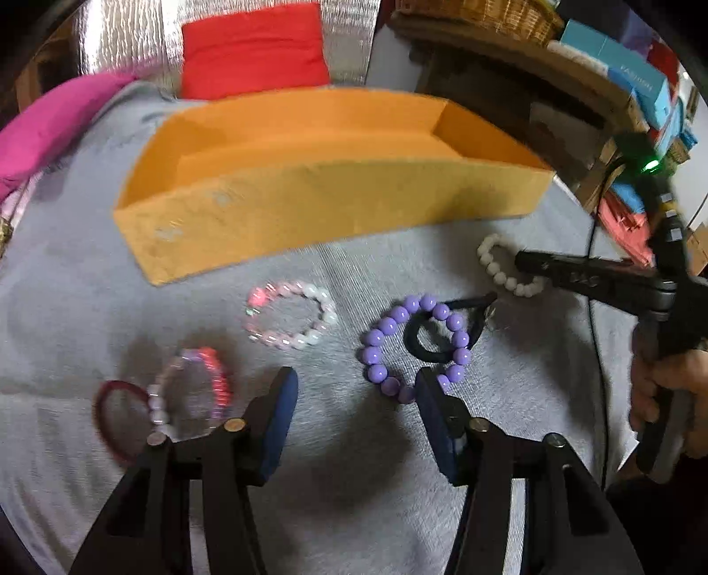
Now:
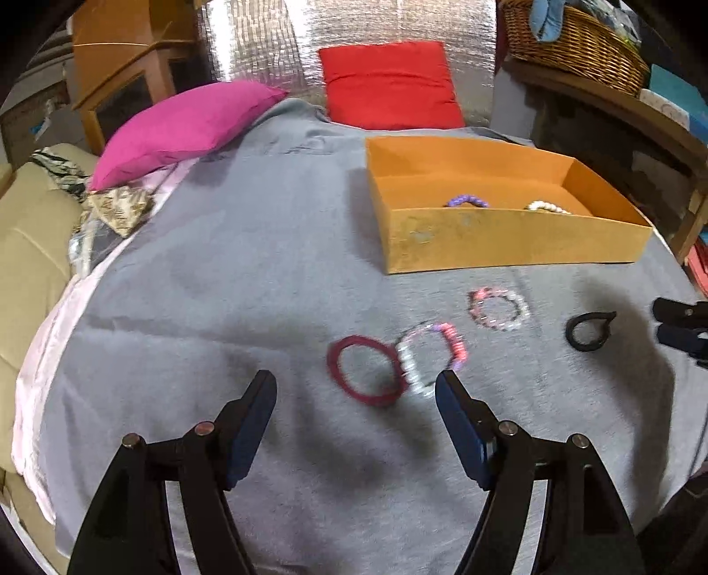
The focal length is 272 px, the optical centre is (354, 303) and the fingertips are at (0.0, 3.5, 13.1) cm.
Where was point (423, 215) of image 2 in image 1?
[156, 209]
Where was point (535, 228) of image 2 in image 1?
[343, 187]
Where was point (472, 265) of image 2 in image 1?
[263, 253]
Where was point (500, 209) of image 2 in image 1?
[271, 173]
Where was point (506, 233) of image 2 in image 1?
[295, 201]
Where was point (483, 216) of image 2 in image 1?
[246, 188]
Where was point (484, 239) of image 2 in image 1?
[261, 217]
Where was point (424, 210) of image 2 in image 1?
[156, 203]
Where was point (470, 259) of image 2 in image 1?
[251, 248]
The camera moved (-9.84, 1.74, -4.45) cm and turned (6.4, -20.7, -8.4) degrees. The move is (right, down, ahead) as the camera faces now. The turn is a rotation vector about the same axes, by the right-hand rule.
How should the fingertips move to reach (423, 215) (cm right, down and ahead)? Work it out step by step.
Same point in image 1: (156, 209)
Lens distortion: too large to triangulate
Depth by eye ≈ 18.2 cm
Right of the camera ≈ 5.0 cm
Down from the camera ≈ -6.3 cm
Offset = (right, down, depth) − fingertips = (5.0, -6.3, 18.2) − (0.0, 3.5, 13.1) = (5.0, -9.8, 5.1) cm
Between the fingers? no
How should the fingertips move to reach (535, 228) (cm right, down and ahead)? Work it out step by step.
Same point in image 1: (343, 187)
Lens distortion: too large to triangulate
Depth by eye ≈ 18.7 cm
Right of the camera ≈ 15.4 cm
Down from the camera ≈ -6.3 cm
Offset = (right, down, depth) − fingertips = (15.4, -6.3, 18.7) − (0.0, 3.5, 13.1) = (15.4, -9.8, 5.6) cm
Between the fingers? no
